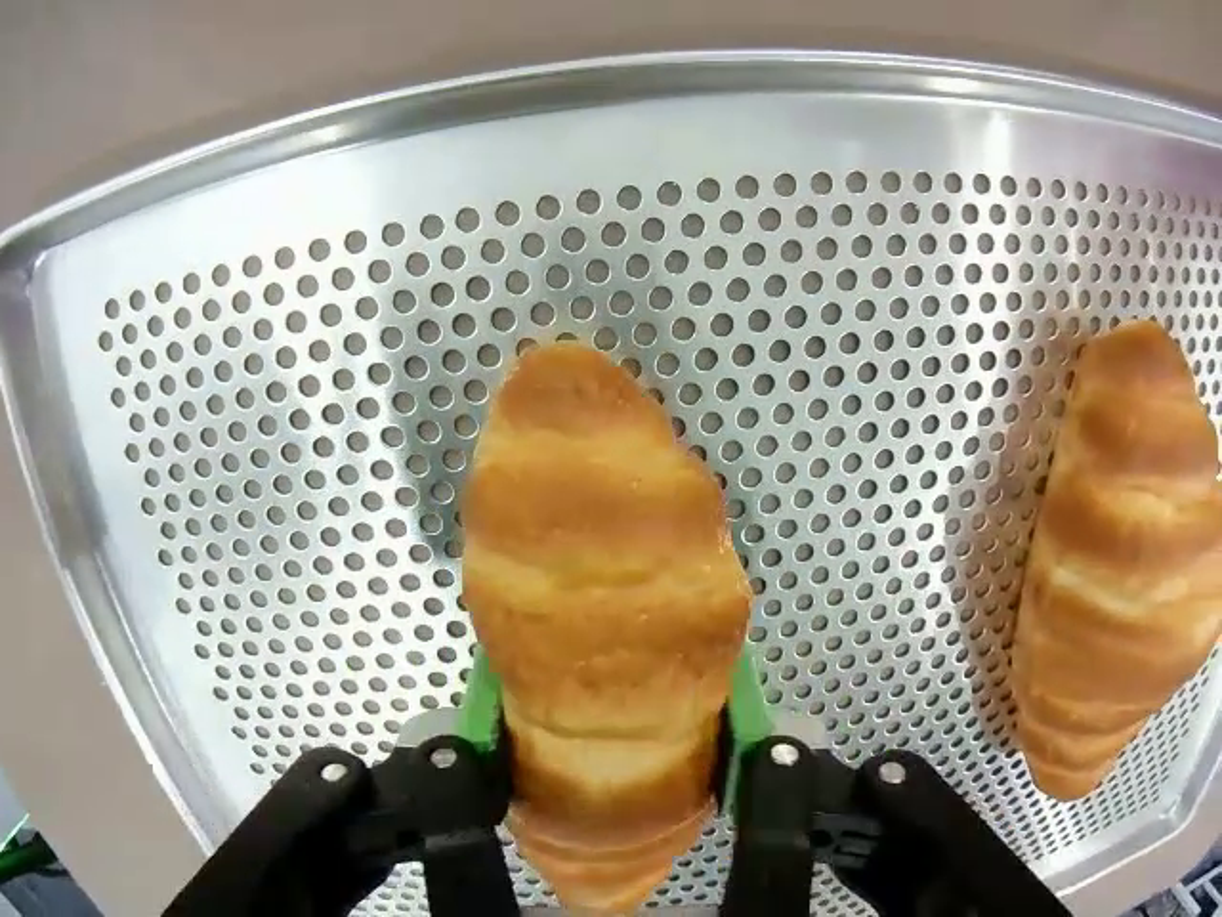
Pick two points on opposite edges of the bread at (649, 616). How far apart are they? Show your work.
Physical span: about 4.4 cm
Edge pixels: (484, 648), (748, 597)
Span in the image = sqrt((748 - 484)^2 + (648 - 597)^2) = 269 px
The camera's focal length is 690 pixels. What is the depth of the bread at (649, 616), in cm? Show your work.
Depth = focal length * physical span / span in the image = 690 * 4.4 / 269 = 11.3 cm
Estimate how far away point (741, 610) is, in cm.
11.1
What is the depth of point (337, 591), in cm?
15.4
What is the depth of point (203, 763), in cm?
17.0
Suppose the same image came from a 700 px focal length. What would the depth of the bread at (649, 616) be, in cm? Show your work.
Depth = focal length * physical span / span in the image = 700 * 4.4 / 269 = 11.4 cm
